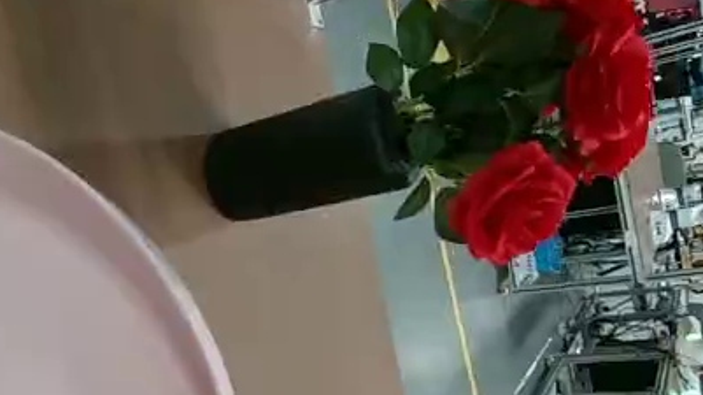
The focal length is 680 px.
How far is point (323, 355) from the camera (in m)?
0.80
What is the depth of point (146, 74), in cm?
61.8
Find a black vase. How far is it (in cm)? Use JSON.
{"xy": [328, 151], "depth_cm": 58.9}
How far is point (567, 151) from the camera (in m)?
0.53
